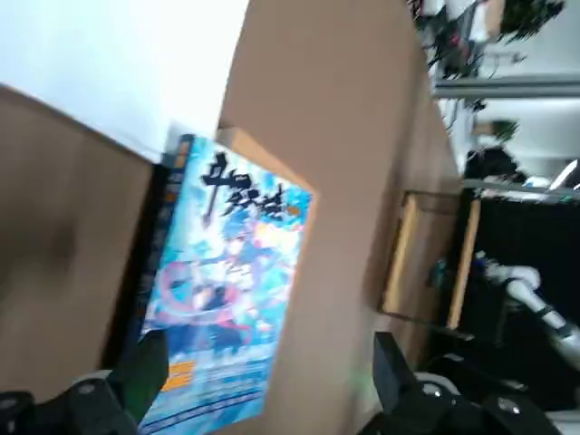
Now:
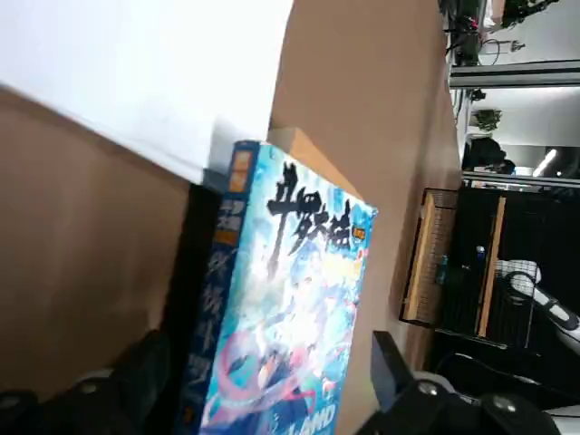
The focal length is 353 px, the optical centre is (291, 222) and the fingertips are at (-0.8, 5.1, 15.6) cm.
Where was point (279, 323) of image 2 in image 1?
[213, 264]
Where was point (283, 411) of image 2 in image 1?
[219, 334]
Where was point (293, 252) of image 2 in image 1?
[225, 215]
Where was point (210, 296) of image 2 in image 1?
[157, 236]
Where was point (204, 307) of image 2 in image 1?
[153, 243]
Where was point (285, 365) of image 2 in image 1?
[219, 298]
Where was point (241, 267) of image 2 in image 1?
[178, 217]
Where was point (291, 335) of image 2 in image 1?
[225, 276]
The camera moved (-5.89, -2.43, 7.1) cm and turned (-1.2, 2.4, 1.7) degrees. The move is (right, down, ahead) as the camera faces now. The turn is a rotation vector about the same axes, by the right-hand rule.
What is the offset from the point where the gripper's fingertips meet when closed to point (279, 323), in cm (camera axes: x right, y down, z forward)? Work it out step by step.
In image 1: (213, 264)
Lens distortion: small
Corrected for the turn = (213, 264) rotated by (1.2, -2.4, -1.7) degrees = (199, 259)
Parallax in x = 199 - 279 = -80 px
Pixels from centre = 199 - 291 = -92 px
Depth = (focal length × move right - pixels from centre × move ahead) / parallax = (353 × (-5.89) - (-92) × 7.1) / (-80) = (-2079.17 - (-653.2)) / (-80) = -1425.97 / (-80) = 17.8 cm
Right of the camera = (x - centre x) × depth / focal length = (279 - 291) × 17.8 / 353 = -0.6 cm
Down from the camera = (y - centre y) × depth / focal length = (323 - 222) × 17.8 / 353 = 5.1 cm
Offset = (right, down, depth) - fingertips = (-0.6, 5.1, 17.8) - (-0.8, 5.1, 15.6) = (0.2, 0.0, 2.2) cm
Is that point where the fingertips would close? no
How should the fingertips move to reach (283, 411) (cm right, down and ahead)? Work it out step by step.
In image 1: (219, 334)
Lens distortion: small
Corrected for the turn = (219, 334) rotated by (1.2, -2.4, -1.7) degrees = (207, 329)
Parallax in y = 329 - 411 = -82 px
Pixels from centre = 329 - 222 = 107 px
Depth = (focal length × move down - pixels from centre × move ahead) / parallax = (353 × (-2.43) - 107 × 7.1) / (-82) = (-857.79 - 759.7) / (-82) = -1617.49 / (-82) = 19.7 cm
Right of the camera = (x - centre x) × depth / focal length = (283 - 291) × 19.7 / 353 = -0.4 cm
Down from the camera = (y - centre y) × depth / focal length = (411 - 222) × 19.7 / 353 = 10.5 cm
Offset = (right, down, depth) - fingertips = (-0.4, 10.5, 19.7) - (-0.8, 5.1, 15.6) = (0.4, 5.4, 4.1) cm
Is that point where the fingertips would close? no
